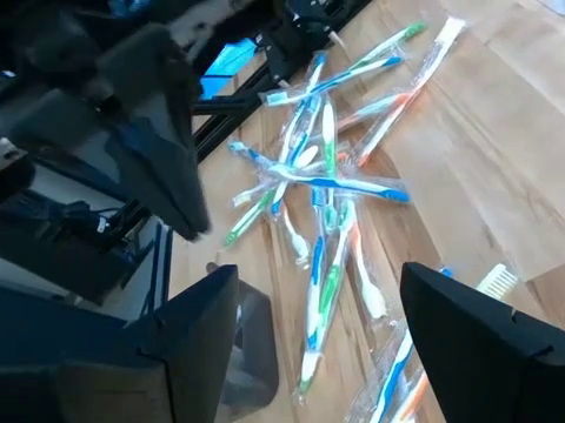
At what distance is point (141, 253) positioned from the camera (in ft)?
9.684

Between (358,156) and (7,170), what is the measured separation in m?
0.326

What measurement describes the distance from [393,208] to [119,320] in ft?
8.988

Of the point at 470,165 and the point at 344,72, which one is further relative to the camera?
the point at 344,72

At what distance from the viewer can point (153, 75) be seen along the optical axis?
0.151m

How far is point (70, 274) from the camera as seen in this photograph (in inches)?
108.80

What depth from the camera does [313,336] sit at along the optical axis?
344mm

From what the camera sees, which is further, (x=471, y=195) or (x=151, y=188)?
(x=471, y=195)

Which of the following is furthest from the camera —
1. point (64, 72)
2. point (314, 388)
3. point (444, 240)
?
point (314, 388)

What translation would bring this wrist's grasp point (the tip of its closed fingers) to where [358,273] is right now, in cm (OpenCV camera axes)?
(5.9, 4.0, 25.0)

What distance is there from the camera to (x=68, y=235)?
82.9 cm

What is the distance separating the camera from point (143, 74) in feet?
0.489

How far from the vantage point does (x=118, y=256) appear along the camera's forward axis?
2.827 m

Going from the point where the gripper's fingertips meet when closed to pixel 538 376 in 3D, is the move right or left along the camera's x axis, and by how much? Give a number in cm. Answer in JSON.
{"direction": "right", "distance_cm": 2.5}

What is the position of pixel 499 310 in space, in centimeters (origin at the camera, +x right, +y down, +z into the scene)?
(4.2, 1.9, 7.3)

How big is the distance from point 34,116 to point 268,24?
12.1 centimetres

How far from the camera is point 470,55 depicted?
0.379m

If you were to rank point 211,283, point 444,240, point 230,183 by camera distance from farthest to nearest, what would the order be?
point 230,183
point 444,240
point 211,283

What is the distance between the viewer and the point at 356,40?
53.7 cm

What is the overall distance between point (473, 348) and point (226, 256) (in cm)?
47.9

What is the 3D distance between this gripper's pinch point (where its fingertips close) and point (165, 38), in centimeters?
11.0

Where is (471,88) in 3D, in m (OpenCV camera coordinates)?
(0.183, -0.119, 0.362)

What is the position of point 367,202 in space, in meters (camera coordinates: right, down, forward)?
(0.088, -0.009, 0.390)

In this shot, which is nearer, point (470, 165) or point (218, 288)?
point (218, 288)

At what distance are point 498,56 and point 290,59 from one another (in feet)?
1.096

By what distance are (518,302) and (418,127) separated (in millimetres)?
200

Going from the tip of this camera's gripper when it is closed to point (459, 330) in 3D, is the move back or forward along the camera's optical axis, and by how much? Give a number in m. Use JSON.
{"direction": "back", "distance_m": 0.034}
